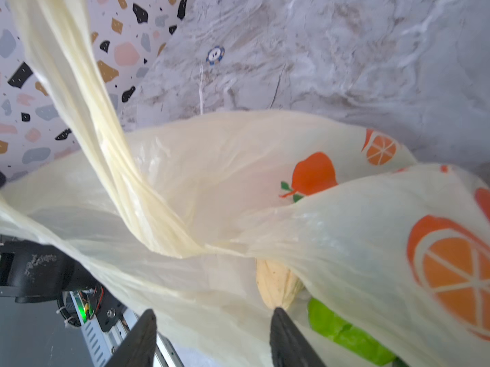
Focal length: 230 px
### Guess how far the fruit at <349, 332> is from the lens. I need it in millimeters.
185 millimetres

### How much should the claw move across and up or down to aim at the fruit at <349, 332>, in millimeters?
111 millimetres right, 93 millimetres down

